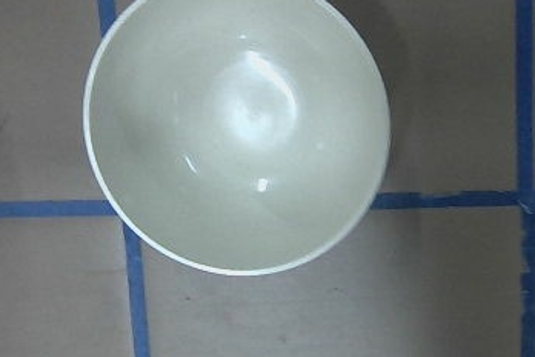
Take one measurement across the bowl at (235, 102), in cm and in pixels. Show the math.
Physical span: about 15.6 cm
Edges: (125, 11), (347, 233)
Span in pixels = sqrt((347 - 125)^2 + (233 - 11)^2) = 314 px
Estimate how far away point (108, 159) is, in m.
0.373
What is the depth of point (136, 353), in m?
0.450
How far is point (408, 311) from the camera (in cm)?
44.5
